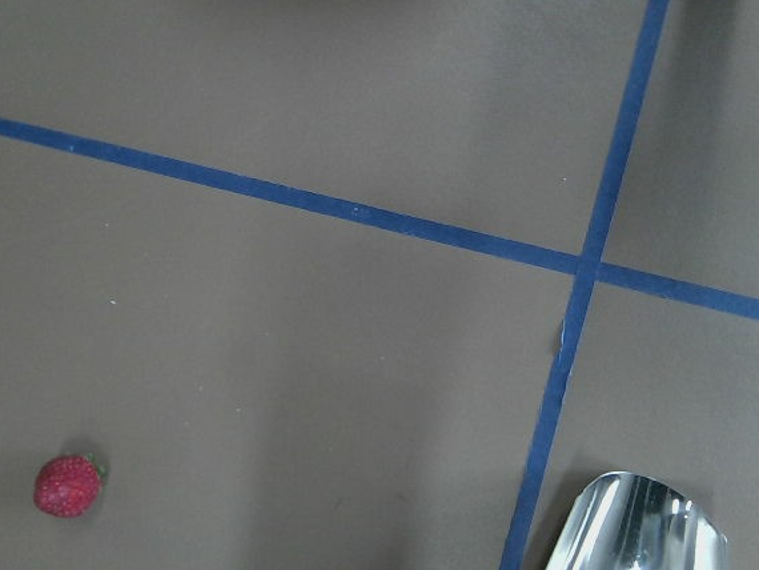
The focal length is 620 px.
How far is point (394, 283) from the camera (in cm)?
31.9
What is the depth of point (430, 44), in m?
0.319
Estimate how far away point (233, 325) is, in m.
0.328
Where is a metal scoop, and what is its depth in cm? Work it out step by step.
Position in the image: (629, 550)
Opposite edges: (554, 547), (726, 547)
Apparent size = 726 − 554 = 172 px
Real size ≈ 8.3 cm
Depth = focal length × real size ÷ apparent size = 620 × 8.3 ÷ 172 = 29.9 cm
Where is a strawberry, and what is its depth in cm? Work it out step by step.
Position in the image: (69, 485)
Opposite edges: (70, 454), (70, 517)
Apparent size = 517 − 454 = 63 px
Real size ≈ 3.2 cm
Depth = focal length × real size ÷ apparent size = 620 × 3.2 ÷ 63 = 31.5 cm
